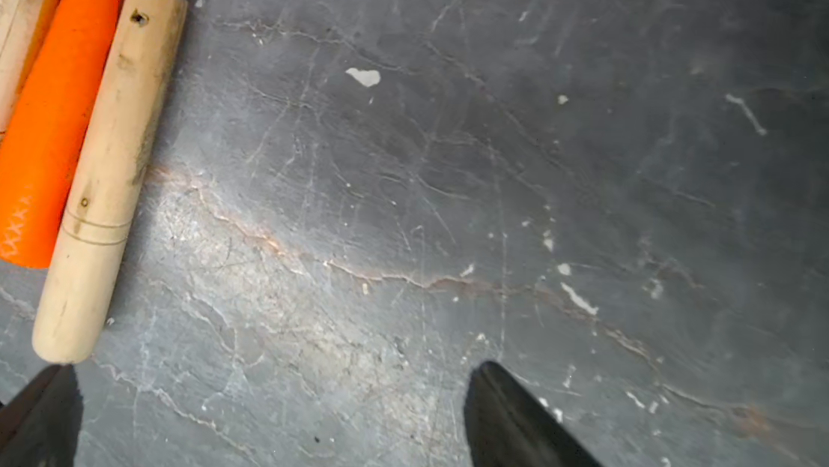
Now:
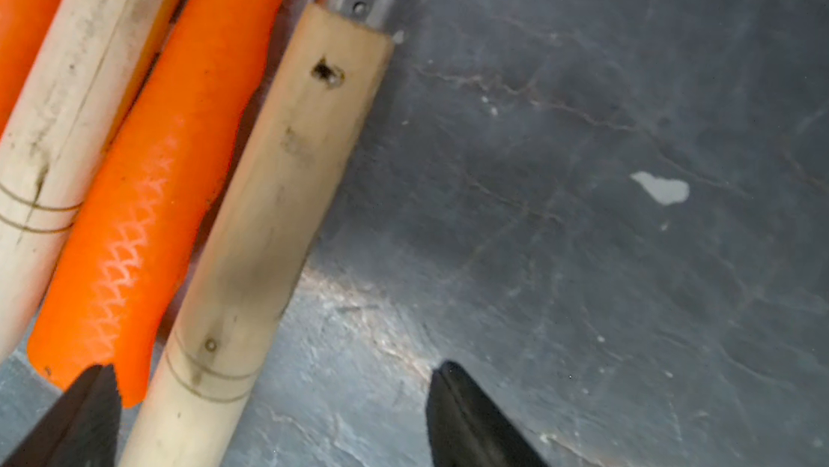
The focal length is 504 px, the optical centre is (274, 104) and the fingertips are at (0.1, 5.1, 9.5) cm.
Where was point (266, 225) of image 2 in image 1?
[111, 116]
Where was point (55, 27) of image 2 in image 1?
out of view
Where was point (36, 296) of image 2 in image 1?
out of view
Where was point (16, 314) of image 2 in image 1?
out of view
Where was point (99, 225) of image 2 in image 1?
[16, 141]
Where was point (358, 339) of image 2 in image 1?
[199, 212]
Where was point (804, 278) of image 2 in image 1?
[457, 122]
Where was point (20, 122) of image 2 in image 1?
out of view
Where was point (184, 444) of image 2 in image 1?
[73, 276]
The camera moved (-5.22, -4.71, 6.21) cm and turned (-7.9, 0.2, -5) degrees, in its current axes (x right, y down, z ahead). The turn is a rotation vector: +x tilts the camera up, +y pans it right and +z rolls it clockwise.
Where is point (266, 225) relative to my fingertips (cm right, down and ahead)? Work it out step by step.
In image 1: (111, 116)
Lens distortion: small
Without the rotation = (111, 116) rotated by (7.9, -0.2, 5) degrees = (110, 32)
Parallax in y = 32 - 225 = -193 px
Pixels from centre = 32 - 104 = -72 px
Depth = (focal length · move down - pixels from centre · move ahead) / parallax = (504 · (-4.71) - (-72) · 6.21) / (-193) = (-2373.84 - (-447.12)) / (-193) = -1926.72 / (-193) = 10.0 cm
Right of the camera ≈ -0.1 cm
Down from the camera ≈ 2.2 cm
From the fingertips = (right, down, depth) - fingertips = (-0.1, 2.2, 10.0) - (0.1, 5.1, 9.5) = (-0.2, -2.9, 0.5) cm
Would the fingertips close on that exact spot? no
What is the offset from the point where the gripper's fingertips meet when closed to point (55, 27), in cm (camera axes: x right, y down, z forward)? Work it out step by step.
In image 1: out of view, so can't triangulate
Depth by eye ≈ 10.8 cm
Right of the camera ≈ -4.7 cm
Down from the camera ≈ -1.5 cm
From the fingertips = (right, down, depth) - fingertips = (-4.7, -1.5, 10.8) - (0.1, 5.1, 9.5) = (-4.8, -6.6, 1.3) cm
Would the fingertips close on that exact spot? no
